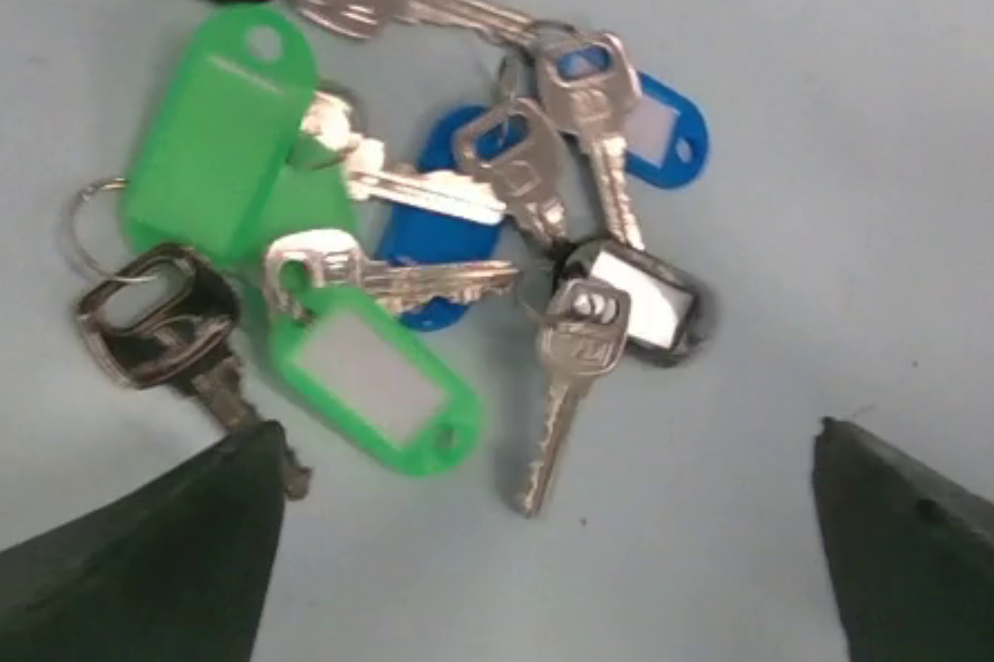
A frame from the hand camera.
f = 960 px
Question: The green tag seen at (x=208, y=166) is not as close as the blue tag seen at (x=424, y=239) to which side edge of the photo, right or left?
Answer: Right

Question: Which direction, right or left in the image, do you nudge the blue tag seen at (x=424, y=239) to move it nearer the thin silver key seen at (x=589, y=313)?
Answer: Right

Question: Interpolating halfway from the green tag seen at (x=208, y=166) toward the thin silver key seen at (x=589, y=313), is the new point to the right or left of where you started?
Answer: Right

